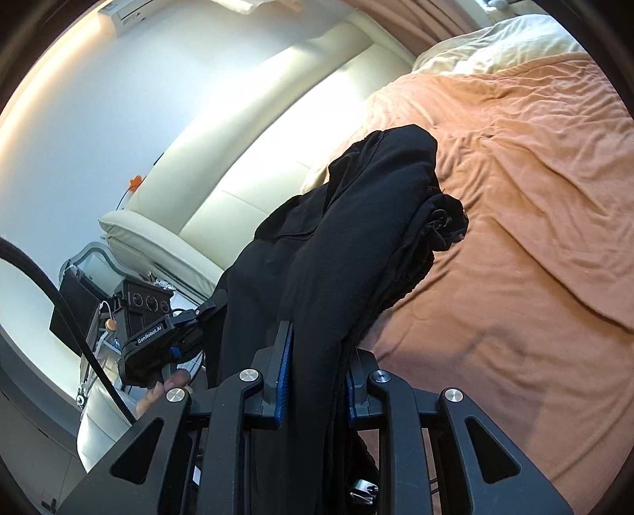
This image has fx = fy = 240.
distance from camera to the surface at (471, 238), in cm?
About 27.3 cm from the camera.

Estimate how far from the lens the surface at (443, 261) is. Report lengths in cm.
29.1 cm or so.

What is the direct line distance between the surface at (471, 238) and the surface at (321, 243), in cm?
I get 25.7 cm.

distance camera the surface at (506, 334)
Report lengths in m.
Depth: 0.167 m.

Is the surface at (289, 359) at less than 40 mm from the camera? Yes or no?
No.

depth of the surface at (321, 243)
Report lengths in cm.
Close to 10.6 cm.

